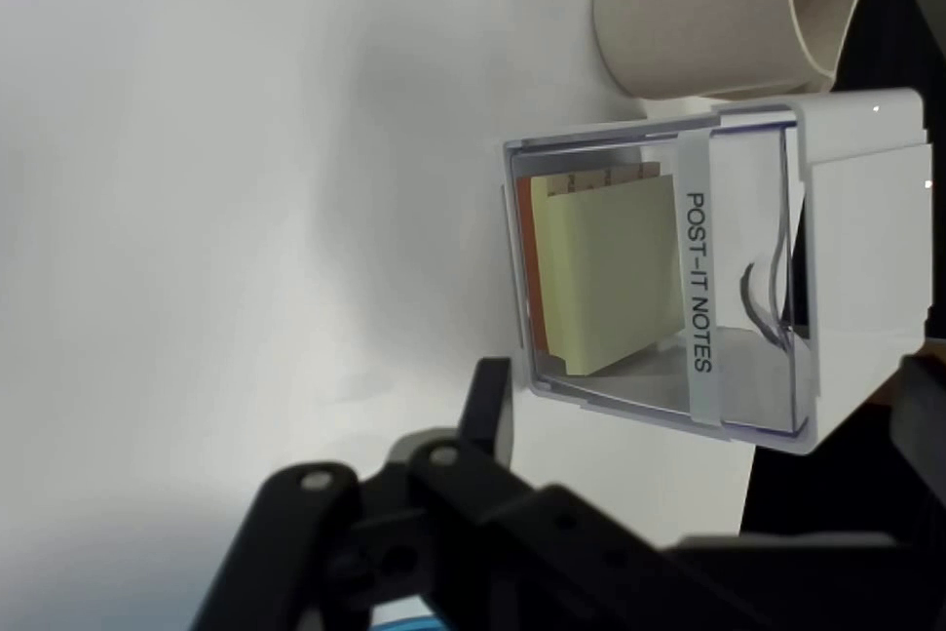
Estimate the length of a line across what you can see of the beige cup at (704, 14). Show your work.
Actual span ≈ 12.1 cm
Endpoints: (593, 14), (851, 14)
Span in pixels = 851 - 593 = 258 px
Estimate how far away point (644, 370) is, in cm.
31.8
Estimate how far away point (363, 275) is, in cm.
26.1
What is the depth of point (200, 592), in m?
0.224
